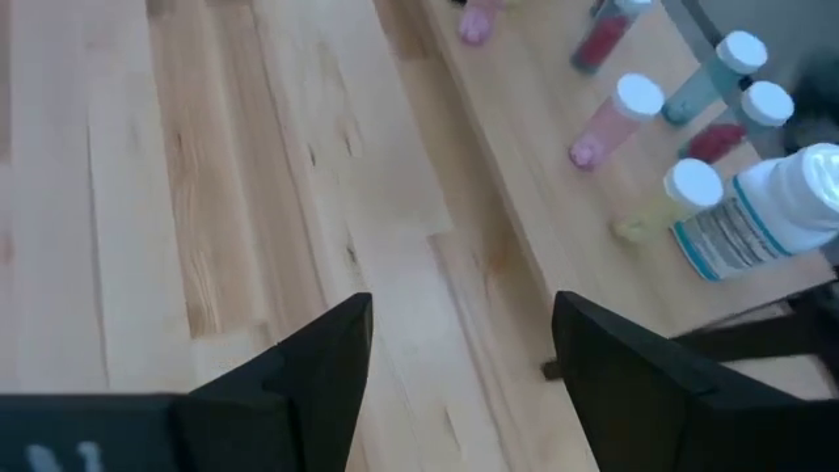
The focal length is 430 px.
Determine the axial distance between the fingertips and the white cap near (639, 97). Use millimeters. 138 millimeters ahead.
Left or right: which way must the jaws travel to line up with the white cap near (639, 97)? The white cap near (639, 97)? right.
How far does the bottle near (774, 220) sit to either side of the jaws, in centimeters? About 16.2 centimeters right, I think.
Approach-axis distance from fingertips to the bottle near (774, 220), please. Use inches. Close to 4.0 inches.
